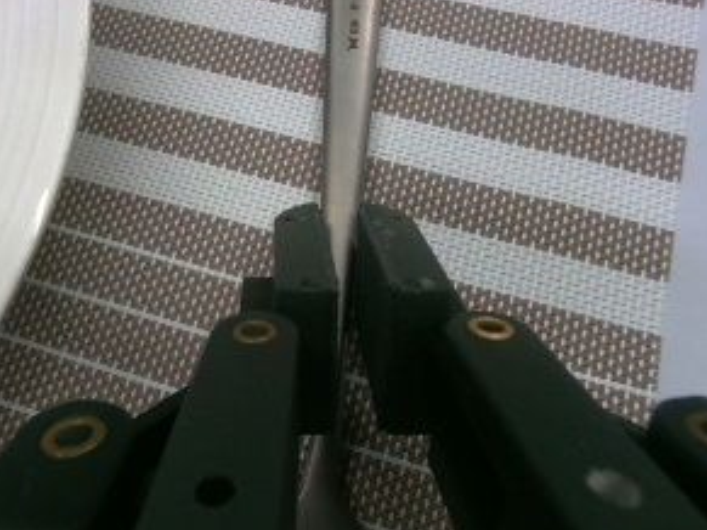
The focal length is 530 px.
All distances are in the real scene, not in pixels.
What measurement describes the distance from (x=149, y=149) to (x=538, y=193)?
8.7 centimetres

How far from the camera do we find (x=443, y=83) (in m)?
0.124

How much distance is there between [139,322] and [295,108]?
0.194 ft

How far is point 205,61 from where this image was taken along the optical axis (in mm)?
123

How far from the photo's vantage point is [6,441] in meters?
0.100

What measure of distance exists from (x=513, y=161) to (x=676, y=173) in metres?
0.035

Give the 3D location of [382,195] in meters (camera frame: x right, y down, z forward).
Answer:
(0.006, -0.015, 0.113)

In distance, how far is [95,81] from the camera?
4.76 inches

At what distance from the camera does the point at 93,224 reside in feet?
0.367

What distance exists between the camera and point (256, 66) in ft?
0.404

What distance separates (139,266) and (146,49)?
0.054 metres

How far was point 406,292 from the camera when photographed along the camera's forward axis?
0.241 ft

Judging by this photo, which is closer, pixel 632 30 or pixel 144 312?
pixel 144 312

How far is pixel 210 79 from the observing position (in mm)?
122

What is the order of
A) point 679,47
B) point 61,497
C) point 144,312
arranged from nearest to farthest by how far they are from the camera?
point 61,497
point 144,312
point 679,47

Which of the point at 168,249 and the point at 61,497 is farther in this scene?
the point at 168,249

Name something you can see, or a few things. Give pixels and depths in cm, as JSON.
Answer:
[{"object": "fork", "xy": [348, 93], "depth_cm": 11.5}]

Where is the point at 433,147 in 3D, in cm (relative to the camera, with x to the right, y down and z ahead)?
(1.8, -2.6, 12.0)
